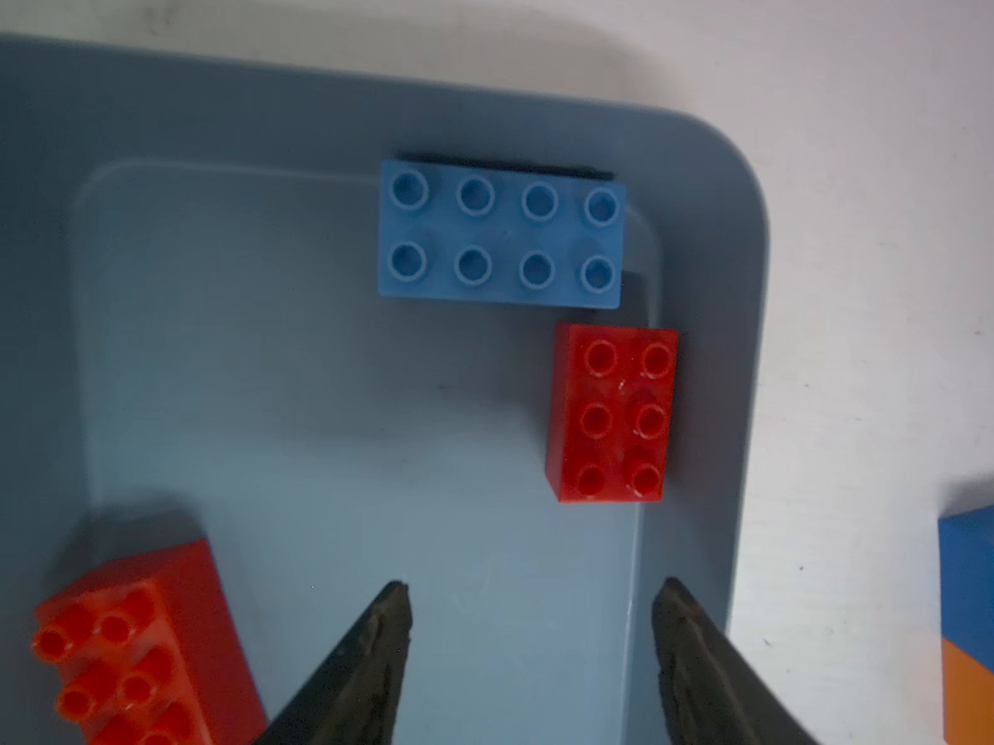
- Quick question, how long is the light blue brick seen at [532, 246]? In millimetres, please.
- about 62 mm
- Depth estimate for the light blue brick seen at [532, 246], please. In millimetres, please.
- about 111 mm
